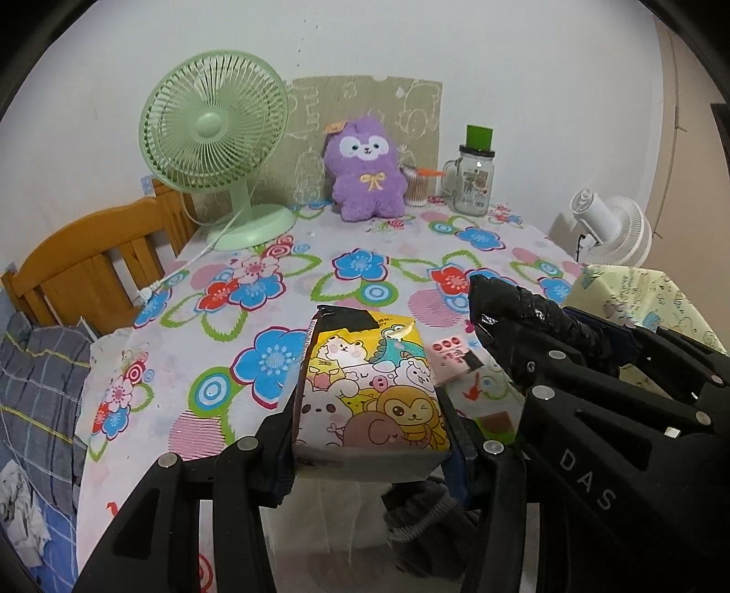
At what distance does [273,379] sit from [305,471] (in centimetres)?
16.2

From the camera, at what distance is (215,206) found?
1.713ft

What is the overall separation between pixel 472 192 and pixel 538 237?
15.5 cm

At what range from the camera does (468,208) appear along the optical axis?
1.640 ft

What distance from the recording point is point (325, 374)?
9.3 centimetres

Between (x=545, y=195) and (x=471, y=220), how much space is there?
40.2cm

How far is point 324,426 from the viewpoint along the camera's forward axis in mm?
77

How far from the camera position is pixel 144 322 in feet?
0.929

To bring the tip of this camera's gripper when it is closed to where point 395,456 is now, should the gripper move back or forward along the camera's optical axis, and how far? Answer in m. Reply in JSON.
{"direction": "back", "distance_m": 0.054}

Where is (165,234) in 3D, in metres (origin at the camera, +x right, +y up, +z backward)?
(-0.467, 0.195, -0.503)

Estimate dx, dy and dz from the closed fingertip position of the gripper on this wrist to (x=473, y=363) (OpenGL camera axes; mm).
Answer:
(93, -5, -103)

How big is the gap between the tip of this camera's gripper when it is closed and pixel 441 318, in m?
0.178

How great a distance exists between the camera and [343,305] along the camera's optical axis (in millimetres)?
304

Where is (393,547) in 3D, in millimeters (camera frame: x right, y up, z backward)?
(13, -113, -104)

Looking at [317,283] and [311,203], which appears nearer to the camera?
[317,283]

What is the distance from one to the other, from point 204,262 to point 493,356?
430 mm

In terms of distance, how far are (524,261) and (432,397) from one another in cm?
38.4

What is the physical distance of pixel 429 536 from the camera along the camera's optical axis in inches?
4.01

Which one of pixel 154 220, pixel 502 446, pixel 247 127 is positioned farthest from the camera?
pixel 154 220

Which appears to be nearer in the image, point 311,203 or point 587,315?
point 587,315

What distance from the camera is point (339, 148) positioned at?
439 mm

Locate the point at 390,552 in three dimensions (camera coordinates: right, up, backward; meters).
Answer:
(0.014, -0.144, -0.129)

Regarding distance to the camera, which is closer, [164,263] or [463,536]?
[463,536]

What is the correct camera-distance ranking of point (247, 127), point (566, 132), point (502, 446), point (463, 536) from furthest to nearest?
point (566, 132), point (247, 127), point (463, 536), point (502, 446)

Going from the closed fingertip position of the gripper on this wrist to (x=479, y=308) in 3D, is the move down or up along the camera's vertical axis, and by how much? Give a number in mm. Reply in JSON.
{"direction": "up", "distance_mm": 40}

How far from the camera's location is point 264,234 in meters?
0.430

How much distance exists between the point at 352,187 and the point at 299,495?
0.450m
